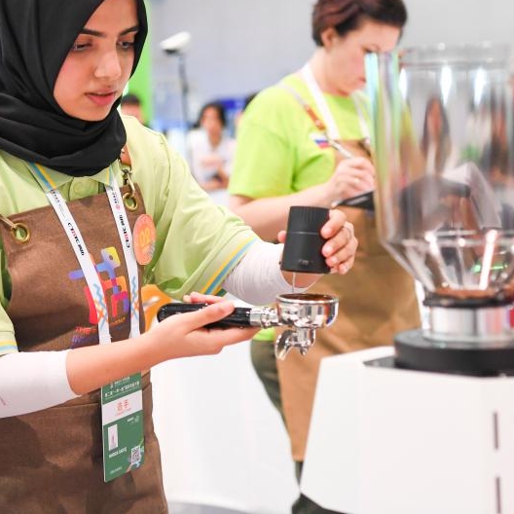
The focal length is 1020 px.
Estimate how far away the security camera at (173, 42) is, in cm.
746.9
